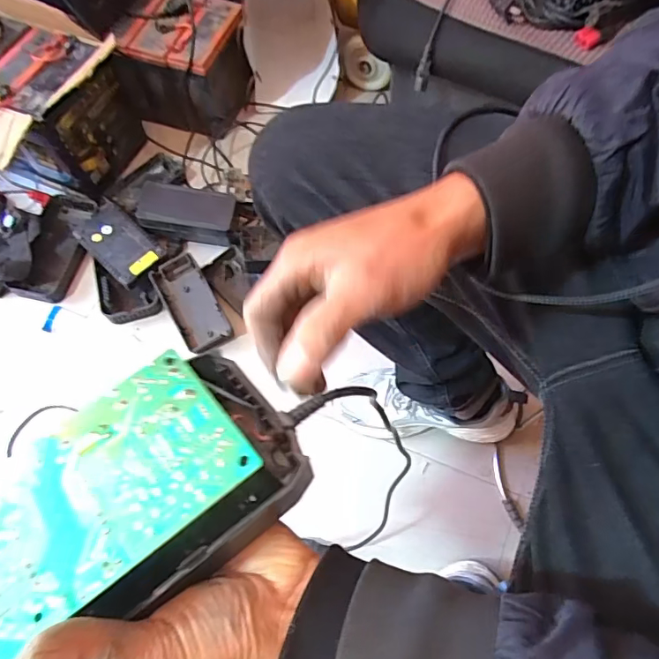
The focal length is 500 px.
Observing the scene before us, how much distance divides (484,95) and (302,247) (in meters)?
0.562

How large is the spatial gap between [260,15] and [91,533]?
45.01 inches

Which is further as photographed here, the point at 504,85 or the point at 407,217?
the point at 504,85

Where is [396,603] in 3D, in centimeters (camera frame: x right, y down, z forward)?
(3.3, 13.7, 23.8)

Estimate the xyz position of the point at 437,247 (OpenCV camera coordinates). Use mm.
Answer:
(57, -42, 265)

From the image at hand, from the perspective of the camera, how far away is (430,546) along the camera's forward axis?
2.380 feet

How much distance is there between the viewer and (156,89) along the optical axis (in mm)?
986

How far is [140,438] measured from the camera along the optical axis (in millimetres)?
241

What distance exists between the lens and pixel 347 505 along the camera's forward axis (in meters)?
0.750

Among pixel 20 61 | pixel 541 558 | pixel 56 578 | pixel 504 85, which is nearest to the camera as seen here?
pixel 56 578

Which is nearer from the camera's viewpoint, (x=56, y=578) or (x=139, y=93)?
(x=56, y=578)

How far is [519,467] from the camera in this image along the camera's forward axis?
767 millimetres

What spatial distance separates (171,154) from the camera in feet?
3.349

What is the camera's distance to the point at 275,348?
29.8cm

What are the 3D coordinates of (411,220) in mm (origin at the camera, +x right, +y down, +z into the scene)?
(44, -57, 268)

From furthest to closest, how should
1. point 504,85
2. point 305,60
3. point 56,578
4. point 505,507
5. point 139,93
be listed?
point 305,60
point 139,93
point 505,507
point 504,85
point 56,578

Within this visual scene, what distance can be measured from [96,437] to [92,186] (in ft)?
2.744

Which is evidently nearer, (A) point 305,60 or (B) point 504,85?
(B) point 504,85

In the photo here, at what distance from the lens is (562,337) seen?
364 millimetres

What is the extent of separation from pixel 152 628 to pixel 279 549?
0.072 meters

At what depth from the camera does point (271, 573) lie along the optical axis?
0.829 feet

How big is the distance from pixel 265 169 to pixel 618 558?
395mm

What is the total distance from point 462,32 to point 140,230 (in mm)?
595
